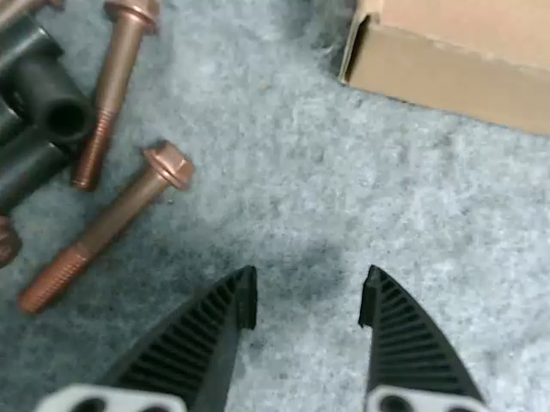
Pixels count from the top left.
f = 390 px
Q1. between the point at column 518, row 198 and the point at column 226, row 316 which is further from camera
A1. the point at column 518, row 198

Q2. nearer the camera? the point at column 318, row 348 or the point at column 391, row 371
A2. the point at column 391, row 371

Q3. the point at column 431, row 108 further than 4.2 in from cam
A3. yep

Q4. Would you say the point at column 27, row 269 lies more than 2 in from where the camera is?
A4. yep

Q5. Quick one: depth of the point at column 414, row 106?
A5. 5.6 in

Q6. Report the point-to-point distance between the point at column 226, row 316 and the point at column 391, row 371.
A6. 1.6 in

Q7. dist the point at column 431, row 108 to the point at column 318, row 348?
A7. 3.7 in

